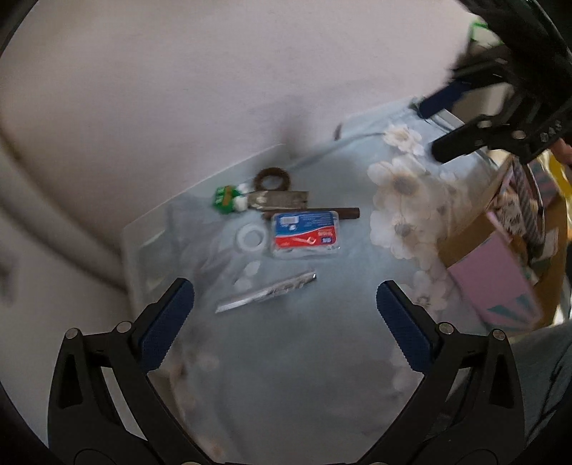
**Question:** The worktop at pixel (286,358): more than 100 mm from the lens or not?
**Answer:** Yes.

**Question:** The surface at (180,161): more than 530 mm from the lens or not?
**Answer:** No.

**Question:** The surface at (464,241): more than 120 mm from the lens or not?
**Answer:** Yes.

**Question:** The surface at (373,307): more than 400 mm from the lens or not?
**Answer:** No.

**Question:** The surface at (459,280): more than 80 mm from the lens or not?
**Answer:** Yes.

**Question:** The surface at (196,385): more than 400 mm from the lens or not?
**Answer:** No.

